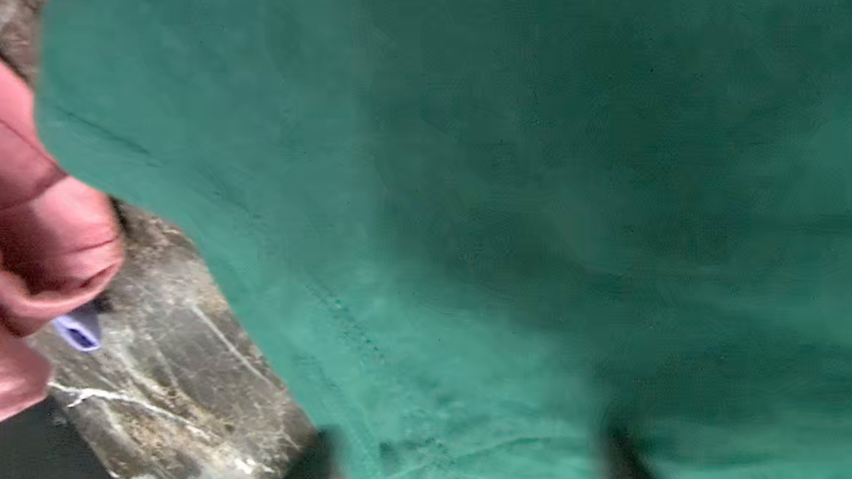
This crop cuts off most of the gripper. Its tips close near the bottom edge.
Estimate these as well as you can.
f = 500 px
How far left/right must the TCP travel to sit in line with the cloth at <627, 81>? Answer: About 0.025 m to the right.
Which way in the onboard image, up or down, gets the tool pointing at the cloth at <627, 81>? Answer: Should be up.
